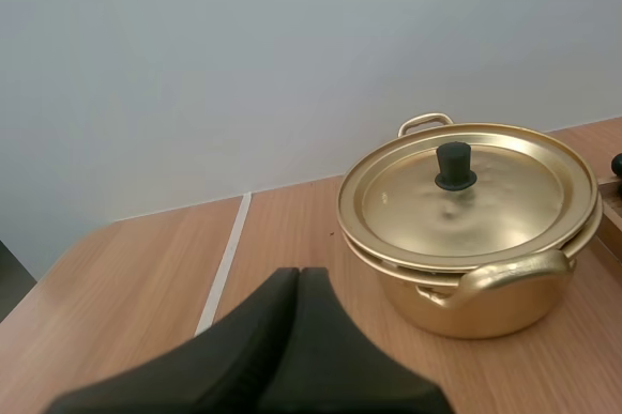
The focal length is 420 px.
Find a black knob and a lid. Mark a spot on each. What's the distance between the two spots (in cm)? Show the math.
Black knob: at (455, 177), depth ≈ 27.5 cm
Lid: at (453, 198), depth ≈ 26.7 cm
Offset across the image ≈ 1.4 cm
Depth offset = 27.5 − 26.7 = 0.8 cm
Distance = √(offset across the image² + depth offset²) = √(1.4² + 0.8²) = 1.6 cm
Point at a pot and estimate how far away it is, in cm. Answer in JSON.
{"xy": [472, 217], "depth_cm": 24.9}
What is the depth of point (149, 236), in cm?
47.8
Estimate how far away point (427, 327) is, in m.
0.271
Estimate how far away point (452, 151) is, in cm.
27.2
